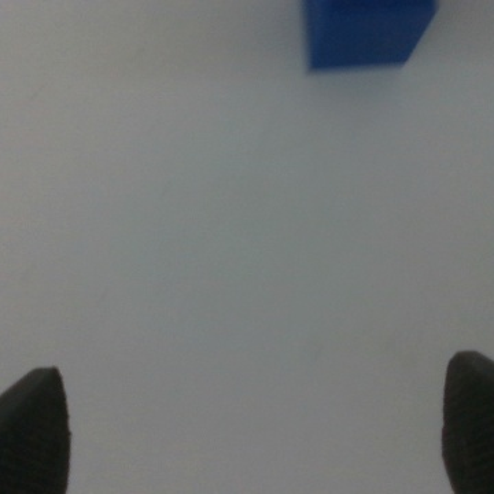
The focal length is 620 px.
The blue cube located at (361, 32) lies roughly 22.1 cm from the fingertips.
